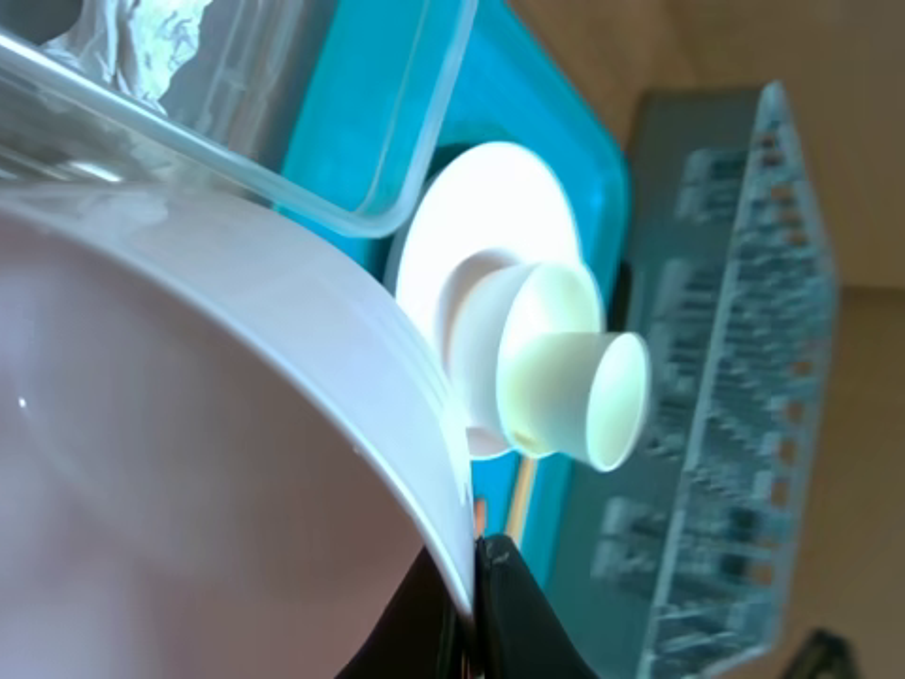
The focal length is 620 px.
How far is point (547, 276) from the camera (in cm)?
34.8
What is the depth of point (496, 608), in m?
0.07
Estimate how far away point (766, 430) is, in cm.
77.2
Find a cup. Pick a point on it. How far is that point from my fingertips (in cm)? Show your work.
Where the fingertips would meet: pixel (465, 558), depth ≈ 9.5 cm
Cup: pixel (575, 376), depth ≈ 32.5 cm
Ahead = object depth - fingertip depth = 32.5 - 9.5 = 23.0 cm
Right of the fingertips ≈ 5.6 cm
Down from the fingertips ≈ -1.5 cm
Total distance = √(ahead² + right² + down²) = √(23.0² + 5.6² + (-1.5)²) = 23.7 cm
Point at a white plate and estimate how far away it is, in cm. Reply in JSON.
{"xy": [493, 223], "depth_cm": 37.0}
